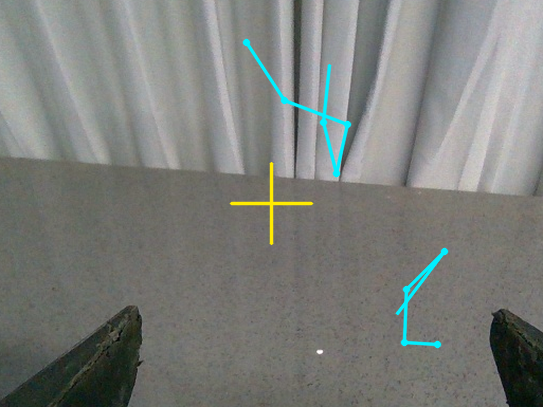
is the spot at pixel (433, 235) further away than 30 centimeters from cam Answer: Yes
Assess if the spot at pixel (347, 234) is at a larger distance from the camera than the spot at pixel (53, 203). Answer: No
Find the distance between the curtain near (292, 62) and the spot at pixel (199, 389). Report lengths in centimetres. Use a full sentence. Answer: The Euclidean distance from the curtain near (292, 62) to the spot at pixel (199, 389) measures 44.1 centimeters.
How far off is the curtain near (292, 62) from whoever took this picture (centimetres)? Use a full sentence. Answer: The camera sees the curtain near (292, 62) at a depth of 59.7 centimeters.
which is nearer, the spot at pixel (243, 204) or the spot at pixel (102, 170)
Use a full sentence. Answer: The nearer to the camera, of the spot at pixel (243, 204) and the spot at pixel (102, 170), is the spot at pixel (243, 204).
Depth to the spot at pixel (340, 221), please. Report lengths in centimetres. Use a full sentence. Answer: The camera sees the spot at pixel (340, 221) at a depth of 58.3 centimeters.
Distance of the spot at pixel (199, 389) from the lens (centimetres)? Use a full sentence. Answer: The spot at pixel (199, 389) has a depth from the camera of 35.4 centimeters.
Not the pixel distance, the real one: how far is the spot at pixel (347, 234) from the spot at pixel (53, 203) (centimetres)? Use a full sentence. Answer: Measured point to point, the spot at pixel (347, 234) and the spot at pixel (53, 203) are 45.2 centimeters apart.
